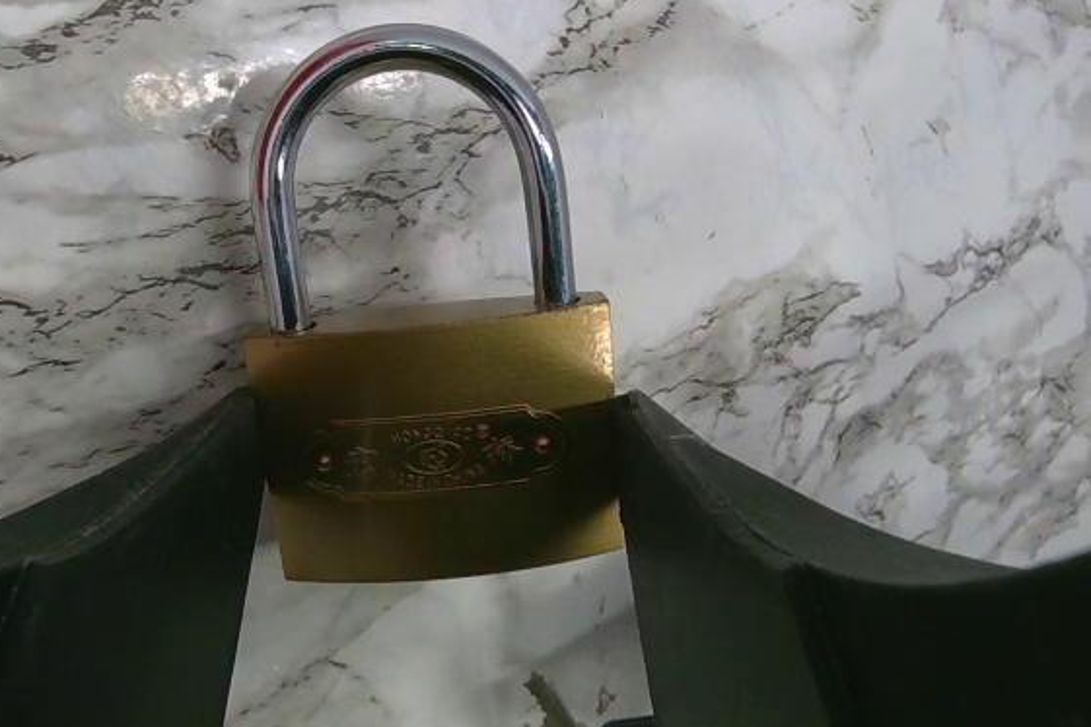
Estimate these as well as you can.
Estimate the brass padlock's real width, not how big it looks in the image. 2.2 inches
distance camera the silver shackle 4.9 inches
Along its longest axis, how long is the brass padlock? 3.8 inches
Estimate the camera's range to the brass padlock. 5.3 inches
